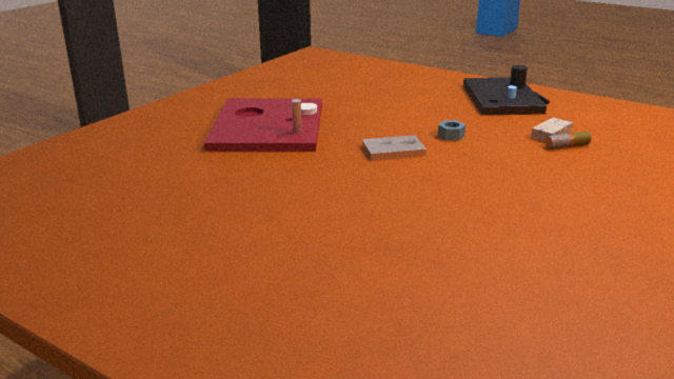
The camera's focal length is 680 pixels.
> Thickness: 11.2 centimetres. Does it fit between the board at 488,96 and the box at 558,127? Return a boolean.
false
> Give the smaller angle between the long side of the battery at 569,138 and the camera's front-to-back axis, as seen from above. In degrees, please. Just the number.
74
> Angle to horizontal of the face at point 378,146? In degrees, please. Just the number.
4
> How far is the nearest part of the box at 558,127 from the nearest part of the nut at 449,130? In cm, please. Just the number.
10.6
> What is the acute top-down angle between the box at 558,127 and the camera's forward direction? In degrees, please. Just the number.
45
